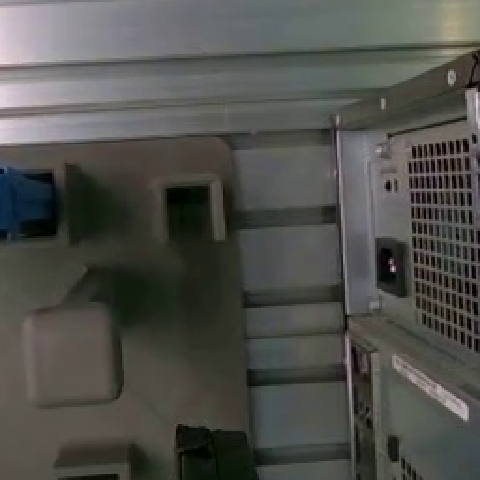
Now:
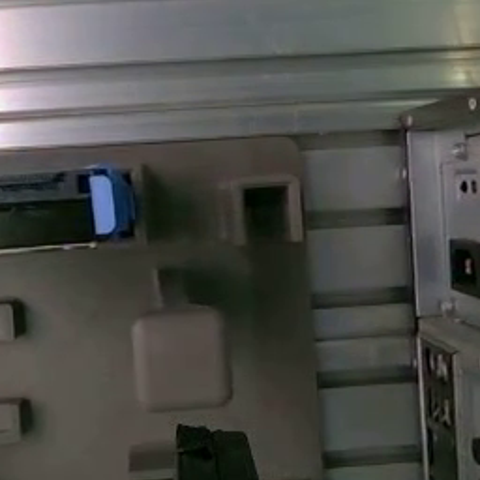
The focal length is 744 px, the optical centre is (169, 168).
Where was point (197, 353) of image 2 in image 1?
[85, 350]
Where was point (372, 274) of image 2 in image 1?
[307, 273]
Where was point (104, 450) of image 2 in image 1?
[35, 447]
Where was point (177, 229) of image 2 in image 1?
[108, 228]
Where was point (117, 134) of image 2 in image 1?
[49, 133]
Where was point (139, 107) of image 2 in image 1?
[72, 107]
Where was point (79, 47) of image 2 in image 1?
[12, 48]
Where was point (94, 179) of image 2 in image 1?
out of view
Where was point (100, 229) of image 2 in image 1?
out of view
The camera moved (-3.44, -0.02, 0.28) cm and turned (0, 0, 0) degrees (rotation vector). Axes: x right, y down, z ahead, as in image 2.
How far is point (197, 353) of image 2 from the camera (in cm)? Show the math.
Match in image 1: (85, 350)
Lens distortion: small
Without the rotation = (85, 350) rotated by (0, 0, 0) degrees = (85, 350)
Disparity in x = 85 - 197 = -112 px
Pixels from centre = 85 - 169 = -84 px
Depth = (focal length × move right - pixels from centre × move ahead) / disparity = (744 × (-3.44) - (-84) × 0.28) / (-112) = (-2559.36 - (-23.52)) / (-112) = -2535.84 / (-112) = 22.6 cm
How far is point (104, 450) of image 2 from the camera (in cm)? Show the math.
Match in image 1: (35, 447)
Lens distortion: small
Without the rotation = (35, 447) rotated by (0, 0, 0) degrees = (35, 447)
Disparity in x = 35 - 104 = -69 px
Pixels from centre = 35 - 169 = -134 px
Depth = (focal length × move right - pixels from centre × move ahead) / disparity = (744 × (-3.44) - (-134) × 0.28) / (-69) = (-2559.36 - (-37.52)) / (-69) = -2521.84 / (-69) = 36.5 cm
